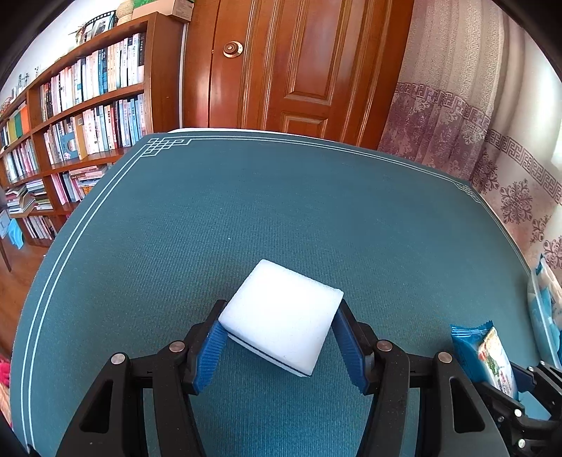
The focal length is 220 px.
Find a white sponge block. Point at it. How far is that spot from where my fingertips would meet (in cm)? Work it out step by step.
Where the fingertips would meet: at (282, 303), depth ≈ 13.1 cm
White sponge block: at (280, 315), depth ≈ 10.0 cm
Forward = object depth − fingertip depth = 10.0 − 13.1 = -3.1 cm
Right of the fingertips ≈ -0.1 cm
Down from the fingertips ≈ -0.2 cm
Distance = √(forward² + right² + down²) = √((-3.1)² + (-0.1)² + (-0.2)²) = 3.1 cm
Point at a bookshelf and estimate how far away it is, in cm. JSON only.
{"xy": [162, 102], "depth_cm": 53.7}
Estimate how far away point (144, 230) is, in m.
0.166
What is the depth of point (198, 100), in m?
0.671
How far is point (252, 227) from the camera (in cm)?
18.5
